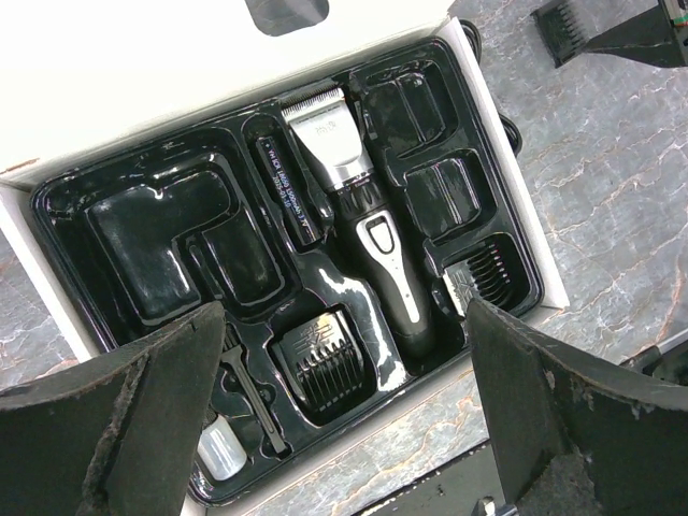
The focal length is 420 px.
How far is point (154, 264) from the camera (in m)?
0.244
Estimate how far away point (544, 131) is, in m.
0.353
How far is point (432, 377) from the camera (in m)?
0.265
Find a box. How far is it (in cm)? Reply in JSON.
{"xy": [349, 37], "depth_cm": 23.8}
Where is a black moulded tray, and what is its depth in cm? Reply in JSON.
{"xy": [163, 228], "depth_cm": 24.4}
